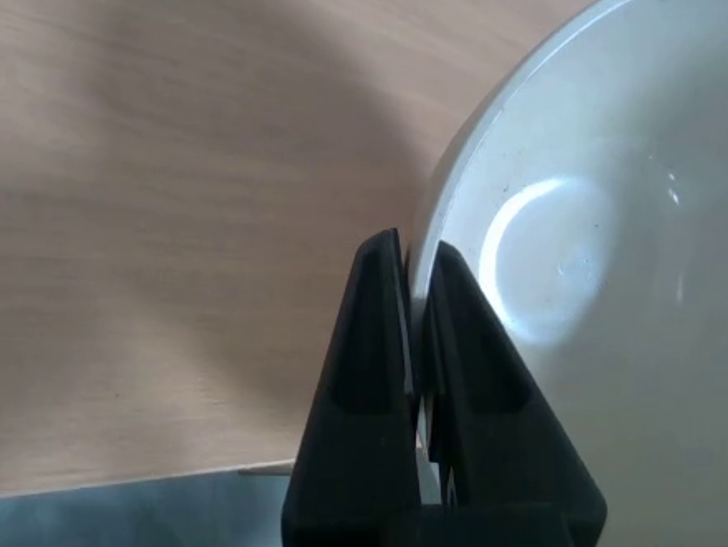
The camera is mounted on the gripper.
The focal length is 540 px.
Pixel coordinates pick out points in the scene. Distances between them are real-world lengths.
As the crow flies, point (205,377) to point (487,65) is 227 millimeters.
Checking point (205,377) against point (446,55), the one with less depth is point (205,377).
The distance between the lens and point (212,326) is 184 millimeters.
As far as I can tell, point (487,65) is 298 millimeters from the camera.
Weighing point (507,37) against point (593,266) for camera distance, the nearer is point (593,266).
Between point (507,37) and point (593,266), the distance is 198 millimeters.
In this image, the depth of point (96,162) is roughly 180 millimeters.
